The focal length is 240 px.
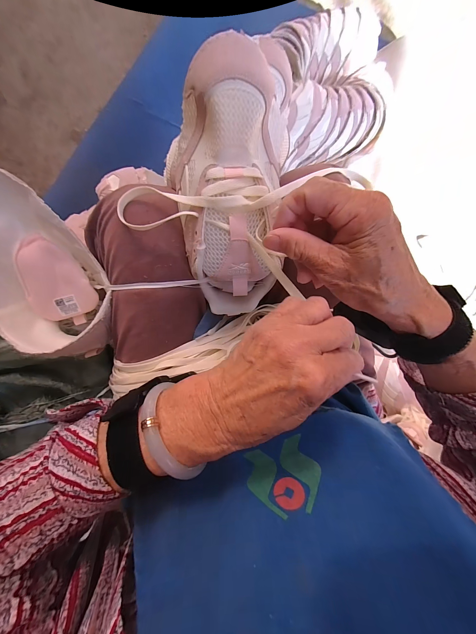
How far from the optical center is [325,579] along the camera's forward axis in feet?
0.490

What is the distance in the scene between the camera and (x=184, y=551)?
0.167m

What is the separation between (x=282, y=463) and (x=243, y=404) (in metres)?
0.116

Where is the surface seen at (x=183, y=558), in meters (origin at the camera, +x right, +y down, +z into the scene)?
(-0.036, 0.161, 0.163)

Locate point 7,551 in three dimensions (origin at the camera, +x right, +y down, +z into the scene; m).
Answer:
(-0.132, 0.135, 0.141)

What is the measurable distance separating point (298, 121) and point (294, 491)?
64.2 cm

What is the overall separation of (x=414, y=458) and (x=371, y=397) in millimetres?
176

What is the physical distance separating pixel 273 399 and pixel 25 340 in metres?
0.315

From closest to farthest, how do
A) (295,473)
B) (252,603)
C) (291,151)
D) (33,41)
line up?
(252,603) → (295,473) → (291,151) → (33,41)

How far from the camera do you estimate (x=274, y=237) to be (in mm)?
183

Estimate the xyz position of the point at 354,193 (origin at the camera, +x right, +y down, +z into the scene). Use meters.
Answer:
(0.072, -0.077, 0.152)

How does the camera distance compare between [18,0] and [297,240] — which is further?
[18,0]

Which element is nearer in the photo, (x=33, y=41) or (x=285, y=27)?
(x=285, y=27)

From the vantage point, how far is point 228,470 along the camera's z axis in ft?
0.715

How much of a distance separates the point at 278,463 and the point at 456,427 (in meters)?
0.162

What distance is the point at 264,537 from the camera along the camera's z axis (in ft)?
0.567

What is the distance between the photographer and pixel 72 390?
1.813 feet

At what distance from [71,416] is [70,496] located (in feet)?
0.203

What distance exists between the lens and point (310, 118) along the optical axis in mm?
518

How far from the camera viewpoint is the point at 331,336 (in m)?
0.154

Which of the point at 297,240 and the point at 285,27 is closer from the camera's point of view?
the point at 297,240

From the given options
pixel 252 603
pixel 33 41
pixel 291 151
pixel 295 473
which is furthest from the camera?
pixel 33 41

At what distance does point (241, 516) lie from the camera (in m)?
0.185
